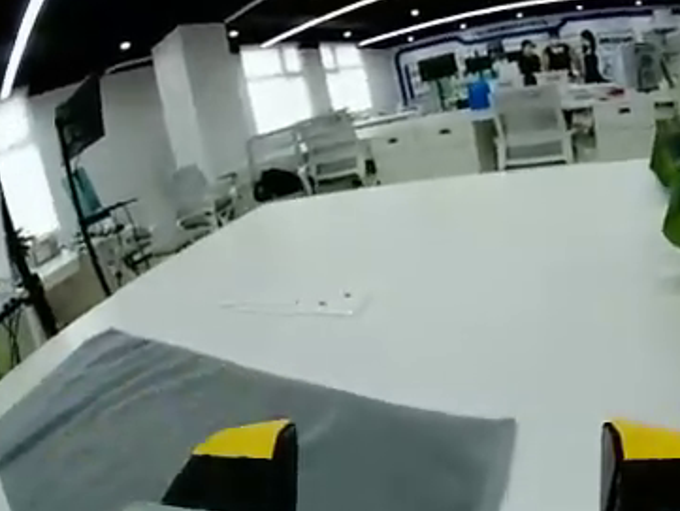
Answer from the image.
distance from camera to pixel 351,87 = 5.85 metres
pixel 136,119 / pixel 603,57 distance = 6.62 metres
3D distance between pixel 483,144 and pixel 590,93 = 0.83 metres
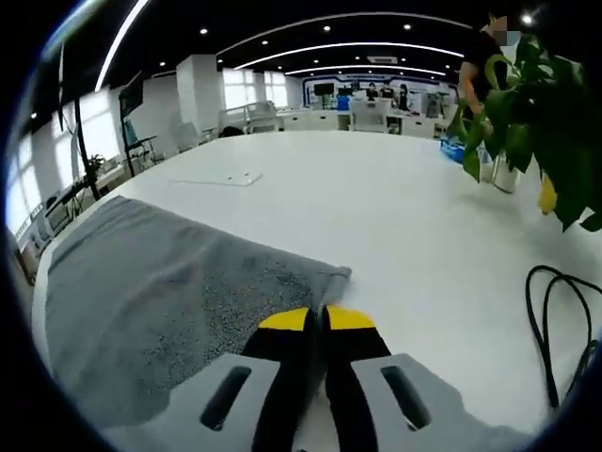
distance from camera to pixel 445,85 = 4.24 metres
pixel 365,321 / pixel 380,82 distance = 7.10 metres
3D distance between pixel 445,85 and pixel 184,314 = 7.51 metres
